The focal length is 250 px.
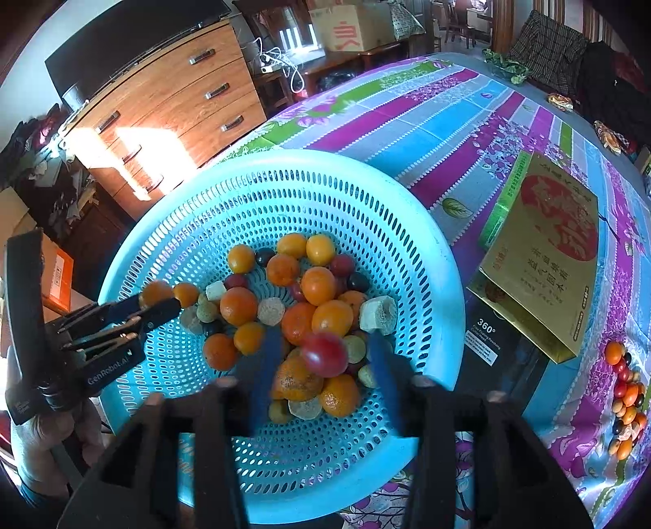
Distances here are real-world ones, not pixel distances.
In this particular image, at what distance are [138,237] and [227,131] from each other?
923 mm

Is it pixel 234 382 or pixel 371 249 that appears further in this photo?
pixel 371 249

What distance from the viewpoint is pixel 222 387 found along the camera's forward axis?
7.2 cm

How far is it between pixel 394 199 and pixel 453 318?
0.378 feet

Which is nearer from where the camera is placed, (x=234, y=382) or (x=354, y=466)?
(x=234, y=382)

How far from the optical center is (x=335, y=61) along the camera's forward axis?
0.956 meters

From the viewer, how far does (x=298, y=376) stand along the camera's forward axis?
0.190 metres

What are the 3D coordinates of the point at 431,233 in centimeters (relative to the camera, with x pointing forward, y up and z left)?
(18.4, 2.9, -8.3)

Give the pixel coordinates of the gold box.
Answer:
[545, 260]

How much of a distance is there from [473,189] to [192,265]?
431 millimetres

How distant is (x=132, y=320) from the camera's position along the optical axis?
0.138 meters

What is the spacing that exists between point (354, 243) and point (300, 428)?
211 mm

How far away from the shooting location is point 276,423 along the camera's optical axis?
0.210 m

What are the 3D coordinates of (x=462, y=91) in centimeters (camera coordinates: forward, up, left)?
(48.2, 49.9, -38.3)

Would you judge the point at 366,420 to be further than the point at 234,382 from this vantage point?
Yes

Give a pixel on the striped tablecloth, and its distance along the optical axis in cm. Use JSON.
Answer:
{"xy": [427, 130], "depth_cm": 40.7}

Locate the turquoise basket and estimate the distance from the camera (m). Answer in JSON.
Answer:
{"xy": [427, 260], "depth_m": 0.182}

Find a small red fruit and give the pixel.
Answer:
(325,353)

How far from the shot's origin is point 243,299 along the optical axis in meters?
0.256

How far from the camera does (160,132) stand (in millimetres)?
709

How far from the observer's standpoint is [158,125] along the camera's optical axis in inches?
26.95
